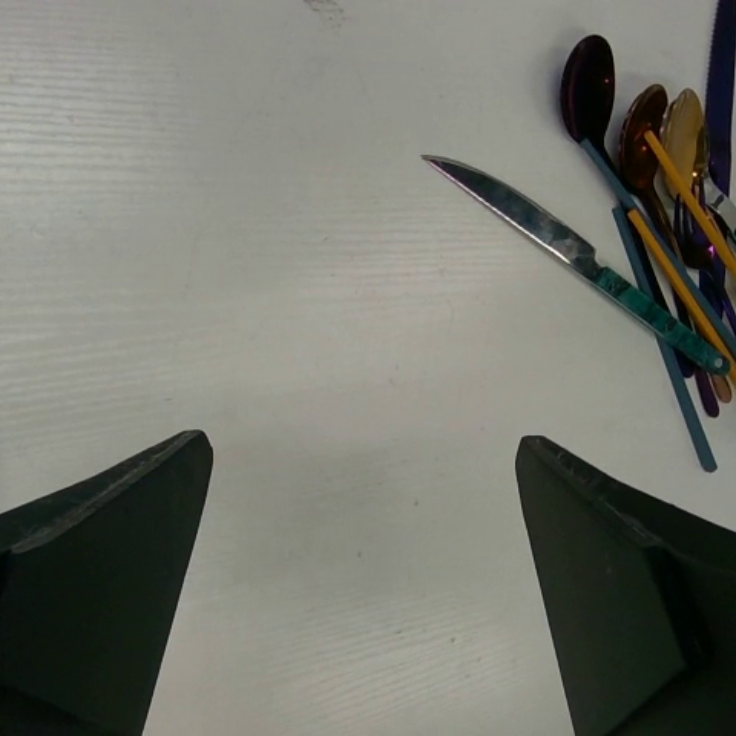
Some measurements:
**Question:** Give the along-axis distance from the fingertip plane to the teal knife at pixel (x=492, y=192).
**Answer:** ~18.4 centimeters

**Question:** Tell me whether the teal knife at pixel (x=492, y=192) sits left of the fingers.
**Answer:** no

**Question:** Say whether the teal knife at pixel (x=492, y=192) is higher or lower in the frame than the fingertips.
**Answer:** higher

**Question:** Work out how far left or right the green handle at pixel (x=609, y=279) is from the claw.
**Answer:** right by 12.8 centimeters

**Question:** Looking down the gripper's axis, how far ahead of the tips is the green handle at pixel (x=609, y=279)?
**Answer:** ~17.0 centimeters

